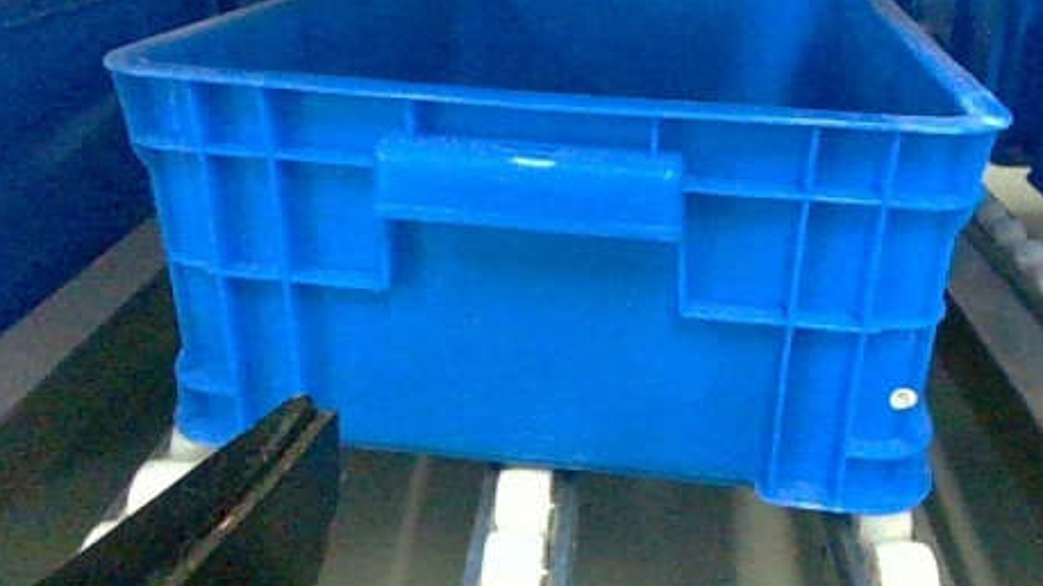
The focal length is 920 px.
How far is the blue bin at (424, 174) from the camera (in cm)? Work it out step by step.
Actual span ≈ 29.3 cm
Endpoints: (130, 140), (958, 238)
Apparent span = √((958 − 130)² + (238 − 140)²) = 834 px
Distance = focal length × actual span / apparent span = 920 × 29.3 / 834 = 32.3 cm
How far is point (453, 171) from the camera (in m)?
0.30
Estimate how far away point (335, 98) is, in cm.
30.7
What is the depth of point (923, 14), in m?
0.94
